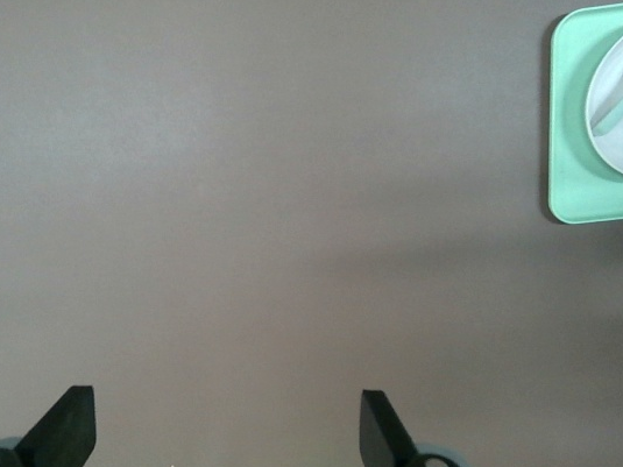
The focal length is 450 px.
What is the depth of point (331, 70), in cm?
57.5
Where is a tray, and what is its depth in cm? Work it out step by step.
Position in the image: (585, 188)
Opposite edges: (586, 8), (586, 221)
Size in the image = 221 − 8 = 213 px
True size ≈ 26.5 cm
Depth = focal length × true size ÷ size in the image = 450 × 26.5 ÷ 213 = 56.0 cm
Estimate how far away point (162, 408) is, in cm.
67.2
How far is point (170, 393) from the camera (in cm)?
66.6
